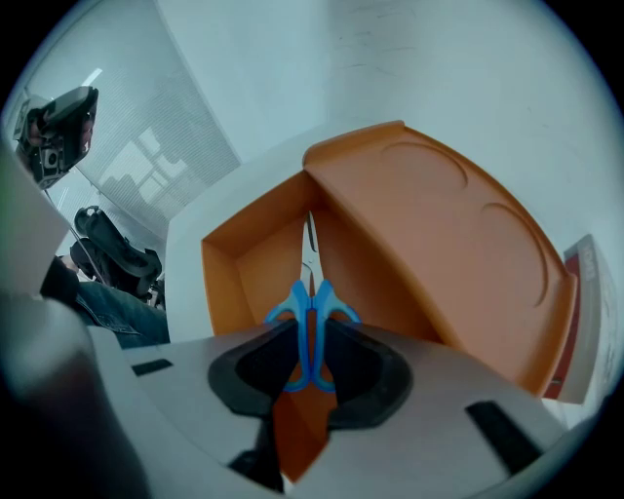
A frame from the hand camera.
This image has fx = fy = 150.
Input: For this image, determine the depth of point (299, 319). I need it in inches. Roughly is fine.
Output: approximately 4 inches
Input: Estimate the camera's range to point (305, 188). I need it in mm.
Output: approximately 153 millimeters
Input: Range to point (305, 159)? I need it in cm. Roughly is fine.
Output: approximately 13 centimeters
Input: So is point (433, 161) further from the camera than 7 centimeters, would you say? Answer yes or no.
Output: yes
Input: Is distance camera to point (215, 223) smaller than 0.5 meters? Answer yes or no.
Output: yes
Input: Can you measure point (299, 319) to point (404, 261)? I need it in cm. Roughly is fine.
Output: approximately 8 centimeters
